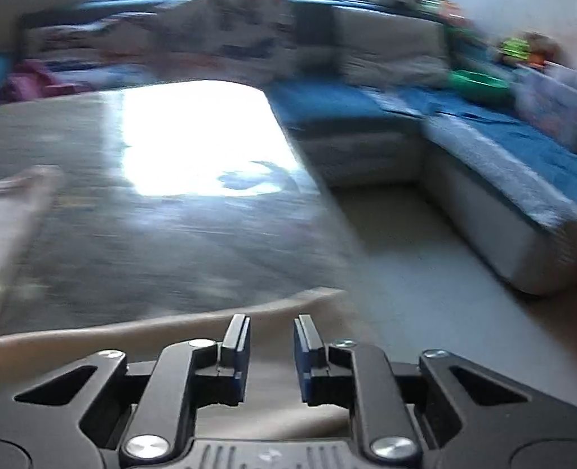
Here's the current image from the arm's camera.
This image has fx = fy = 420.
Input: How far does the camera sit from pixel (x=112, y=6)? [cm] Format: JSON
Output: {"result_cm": 158.4}
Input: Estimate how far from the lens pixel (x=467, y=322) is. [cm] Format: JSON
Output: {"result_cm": 117.6}
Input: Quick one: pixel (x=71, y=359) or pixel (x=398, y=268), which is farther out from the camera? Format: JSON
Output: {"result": "pixel (x=398, y=268)"}
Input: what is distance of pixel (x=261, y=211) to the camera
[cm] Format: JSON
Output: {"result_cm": 33.4}
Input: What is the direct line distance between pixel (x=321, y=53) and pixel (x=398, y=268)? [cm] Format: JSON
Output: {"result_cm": 118.3}
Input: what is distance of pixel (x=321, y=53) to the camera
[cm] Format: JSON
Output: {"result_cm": 194.5}
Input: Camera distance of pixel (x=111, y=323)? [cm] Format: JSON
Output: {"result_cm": 22.7}
